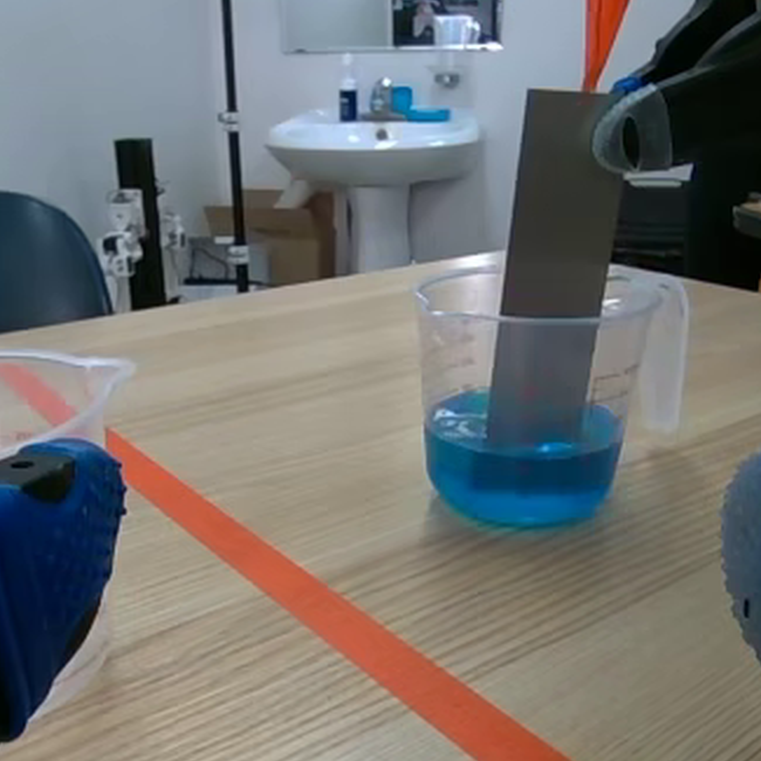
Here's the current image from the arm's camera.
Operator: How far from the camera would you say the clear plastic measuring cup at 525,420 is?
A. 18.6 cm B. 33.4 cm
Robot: B. 33.4 cm
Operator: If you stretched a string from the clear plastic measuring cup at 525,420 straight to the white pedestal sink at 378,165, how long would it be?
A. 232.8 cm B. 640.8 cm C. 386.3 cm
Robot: A. 232.8 cm
